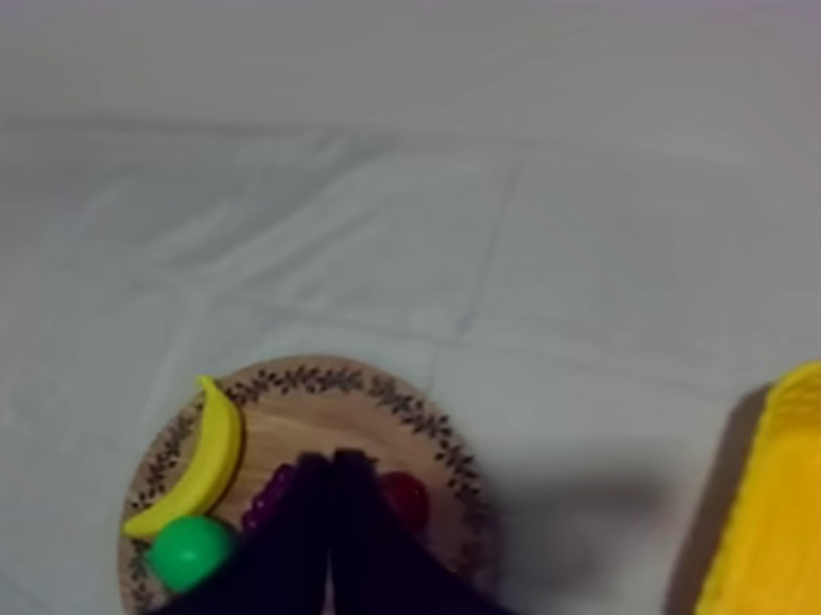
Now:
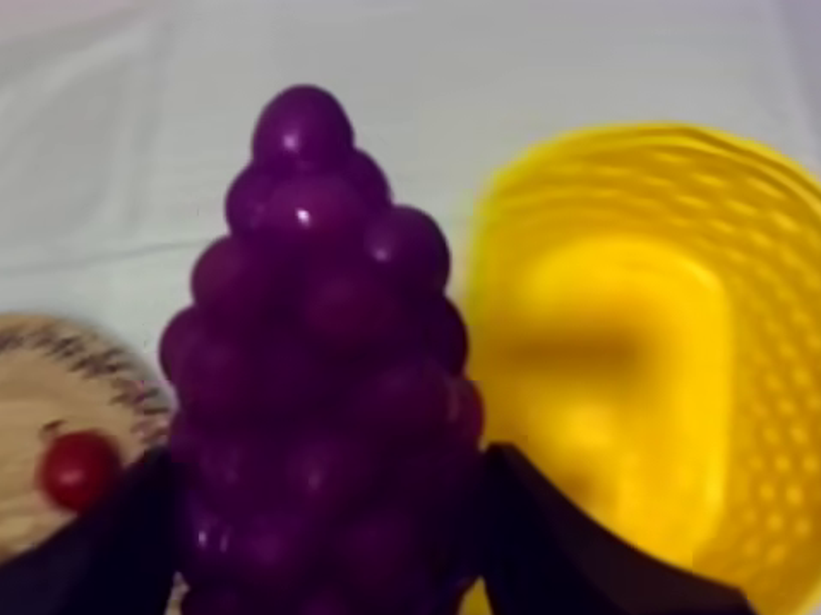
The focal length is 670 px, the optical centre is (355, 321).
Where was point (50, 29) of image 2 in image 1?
[418, 130]
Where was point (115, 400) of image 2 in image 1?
[438, 456]
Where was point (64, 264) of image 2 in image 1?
[406, 335]
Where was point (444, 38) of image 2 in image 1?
[740, 249]
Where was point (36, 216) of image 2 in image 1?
[387, 287]
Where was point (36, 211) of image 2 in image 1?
[387, 282]
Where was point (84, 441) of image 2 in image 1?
[410, 480]
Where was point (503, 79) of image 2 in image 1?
[775, 294]
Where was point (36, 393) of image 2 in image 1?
[357, 430]
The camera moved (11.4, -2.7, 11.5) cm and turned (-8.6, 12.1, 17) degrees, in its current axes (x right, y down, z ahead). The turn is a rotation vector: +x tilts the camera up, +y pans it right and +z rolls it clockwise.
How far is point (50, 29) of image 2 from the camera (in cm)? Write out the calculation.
In image 1: (418, 130)
Lens distortion: too large to triangulate
Estimated depth: about 46.7 cm
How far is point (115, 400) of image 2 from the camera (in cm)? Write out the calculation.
In image 1: (438, 456)
Lens distortion: too large to triangulate
Estimated depth: about 37.7 cm
